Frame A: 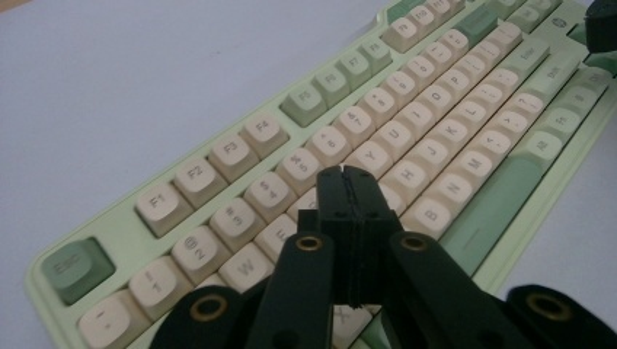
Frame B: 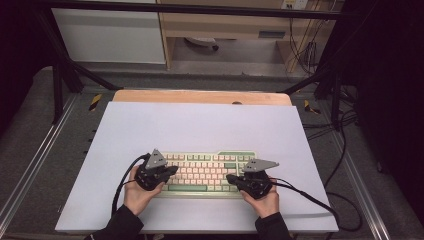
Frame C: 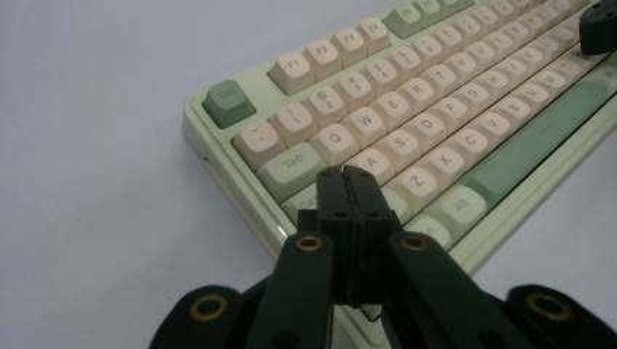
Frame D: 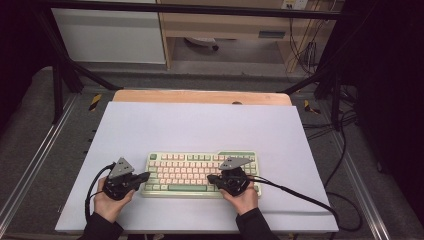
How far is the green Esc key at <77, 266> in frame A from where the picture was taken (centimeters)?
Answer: 11.6
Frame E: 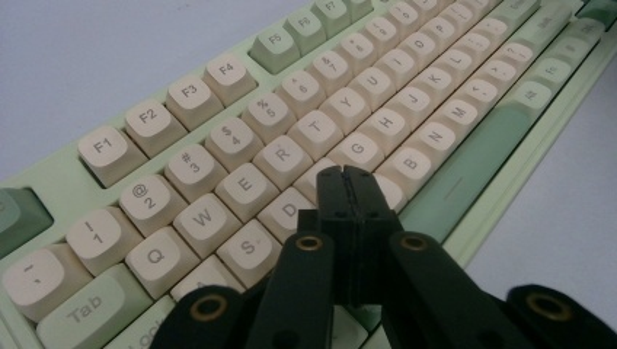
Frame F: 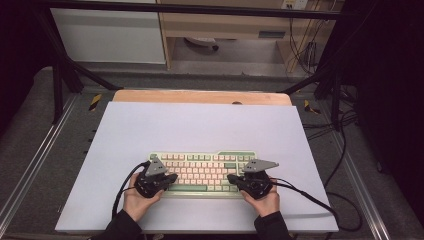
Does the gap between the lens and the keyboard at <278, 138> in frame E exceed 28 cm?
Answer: No.
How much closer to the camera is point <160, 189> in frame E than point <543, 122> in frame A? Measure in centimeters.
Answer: 5.7
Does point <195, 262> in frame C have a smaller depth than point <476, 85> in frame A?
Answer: Yes.
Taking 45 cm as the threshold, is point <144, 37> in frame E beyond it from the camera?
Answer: No.
